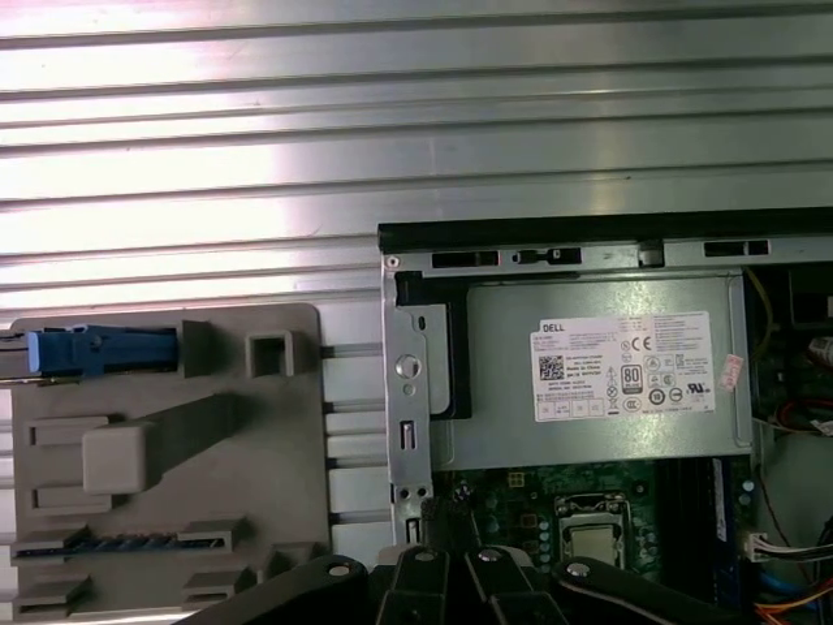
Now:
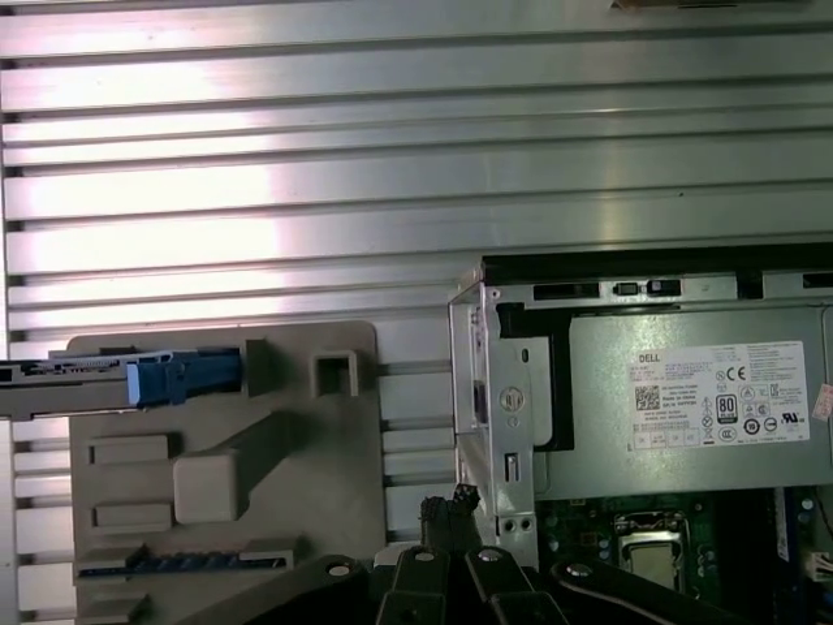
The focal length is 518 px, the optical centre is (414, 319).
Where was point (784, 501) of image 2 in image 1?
[722, 483]
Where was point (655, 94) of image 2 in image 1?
[602, 77]
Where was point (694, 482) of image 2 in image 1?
[600, 452]
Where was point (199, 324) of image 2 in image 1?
[145, 307]
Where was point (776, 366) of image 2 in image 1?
[682, 336]
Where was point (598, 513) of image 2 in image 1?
[539, 495]
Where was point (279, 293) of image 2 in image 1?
[225, 276]
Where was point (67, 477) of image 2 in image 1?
[11, 458]
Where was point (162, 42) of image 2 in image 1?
[108, 25]
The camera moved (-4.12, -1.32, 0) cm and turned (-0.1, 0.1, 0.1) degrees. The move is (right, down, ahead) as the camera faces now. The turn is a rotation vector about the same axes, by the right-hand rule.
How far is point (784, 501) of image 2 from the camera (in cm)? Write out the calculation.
Same point in image 1: (722, 483)
Lens distortion: small
Corrected for the turn = (722, 483) rotated by (0.1, -0.1, -0.1) degrees = (721, 481)
Shift in x = 721 - 784 = -63 px
Pixels from centre = 721 - 414 = 307 px
Depth = (focal length * move right - pixels from centre * move ahead) / shift = (518 * (-4.12) - 307 * 0) / (-63) = (-2134.16 - 0) / (-63) = -2134.16 / (-63) = 33.9 cm
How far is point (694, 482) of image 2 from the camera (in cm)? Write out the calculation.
Same point in image 1: (600, 452)
Lens distortion: small
Corrected for the turn = (600, 452) rotated by (0.1, -0.1, -0.1) degrees = (599, 451)
Shift in x = 599 - 694 = -95 px
Pixels from centre = 599 - 414 = 185 px
Depth = (focal length * move right - pixels from centre * move ahead) / shift = (518 * (-4.12) - 185 * 0) / (-95) = (-2134.16 - 0) / (-95) = -2134.16 / (-95) = 22.5 cm
